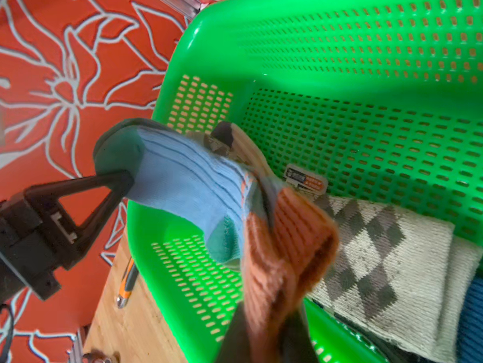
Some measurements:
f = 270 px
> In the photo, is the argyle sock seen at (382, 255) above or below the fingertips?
above
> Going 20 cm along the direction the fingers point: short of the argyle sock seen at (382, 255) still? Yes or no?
no
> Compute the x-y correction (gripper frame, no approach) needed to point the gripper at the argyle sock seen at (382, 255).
78 mm to the right, 49 mm down
